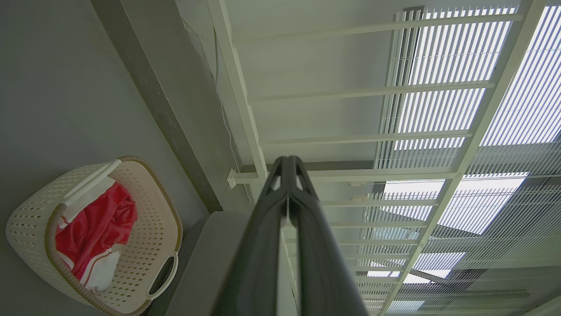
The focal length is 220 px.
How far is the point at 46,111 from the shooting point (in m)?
0.38

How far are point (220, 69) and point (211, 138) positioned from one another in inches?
12.76

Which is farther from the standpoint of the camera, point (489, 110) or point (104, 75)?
point (489, 110)

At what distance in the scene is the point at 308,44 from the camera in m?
0.86

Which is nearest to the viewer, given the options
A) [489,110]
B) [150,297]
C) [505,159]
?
[150,297]

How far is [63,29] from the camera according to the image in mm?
411

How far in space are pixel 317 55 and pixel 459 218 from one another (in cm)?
131.3

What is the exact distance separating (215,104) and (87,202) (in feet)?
2.06

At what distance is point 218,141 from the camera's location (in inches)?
36.57

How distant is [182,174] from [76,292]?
0.49m

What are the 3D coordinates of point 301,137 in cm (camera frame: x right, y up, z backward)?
(12.2, 7.5, -115.2)

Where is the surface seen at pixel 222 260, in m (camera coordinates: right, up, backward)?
(-0.165, -0.318, -0.618)

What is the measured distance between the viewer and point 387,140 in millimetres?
805

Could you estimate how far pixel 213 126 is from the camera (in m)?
0.90

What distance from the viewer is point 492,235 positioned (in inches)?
52.63

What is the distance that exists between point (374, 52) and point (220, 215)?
869 millimetres

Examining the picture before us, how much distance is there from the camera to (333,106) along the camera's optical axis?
1.02 m

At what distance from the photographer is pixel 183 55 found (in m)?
0.71

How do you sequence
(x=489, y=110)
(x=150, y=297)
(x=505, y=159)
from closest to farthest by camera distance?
(x=150, y=297)
(x=489, y=110)
(x=505, y=159)

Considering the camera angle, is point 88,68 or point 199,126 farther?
point 199,126

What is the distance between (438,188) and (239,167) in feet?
3.36

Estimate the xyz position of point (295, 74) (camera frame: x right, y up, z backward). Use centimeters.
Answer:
(7.3, 33.7, -93.9)

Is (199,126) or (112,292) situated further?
(199,126)
